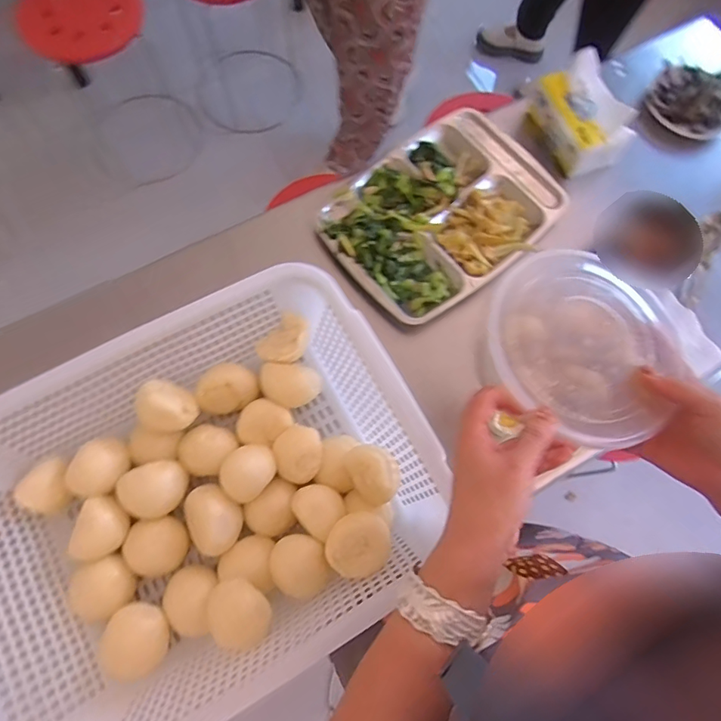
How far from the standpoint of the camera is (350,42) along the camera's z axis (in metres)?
1.075

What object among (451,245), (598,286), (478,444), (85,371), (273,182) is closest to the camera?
(478,444)

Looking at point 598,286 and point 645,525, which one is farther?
point 645,525

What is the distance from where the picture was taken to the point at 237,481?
548 mm

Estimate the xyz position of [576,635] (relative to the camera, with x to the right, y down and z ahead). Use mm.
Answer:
(101, 129, 223)

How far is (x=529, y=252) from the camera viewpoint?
0.698 metres

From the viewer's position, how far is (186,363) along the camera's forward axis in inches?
22.87

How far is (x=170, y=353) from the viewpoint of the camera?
556 millimetres

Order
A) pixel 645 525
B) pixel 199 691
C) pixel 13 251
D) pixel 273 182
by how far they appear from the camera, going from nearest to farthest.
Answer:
pixel 199 691 → pixel 645 525 → pixel 13 251 → pixel 273 182

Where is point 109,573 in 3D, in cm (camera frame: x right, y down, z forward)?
(-27.8, 23.6, 52.6)

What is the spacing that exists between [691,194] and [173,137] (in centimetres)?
143.3

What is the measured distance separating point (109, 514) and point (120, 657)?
0.148 metres

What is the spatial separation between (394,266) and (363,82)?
2.492 feet

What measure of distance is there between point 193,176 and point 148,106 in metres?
0.232

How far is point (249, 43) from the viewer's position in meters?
1.464

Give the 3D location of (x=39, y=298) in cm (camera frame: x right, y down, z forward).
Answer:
(-105.0, -20.4, 155.5)

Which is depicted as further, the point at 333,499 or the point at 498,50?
the point at 498,50

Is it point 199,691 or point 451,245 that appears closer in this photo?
point 199,691

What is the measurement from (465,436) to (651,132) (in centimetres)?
77.1

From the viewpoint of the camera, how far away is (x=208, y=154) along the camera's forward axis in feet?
5.236

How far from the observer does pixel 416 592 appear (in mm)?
311

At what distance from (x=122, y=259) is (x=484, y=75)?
1575 millimetres

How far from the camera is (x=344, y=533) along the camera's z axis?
0.500 m
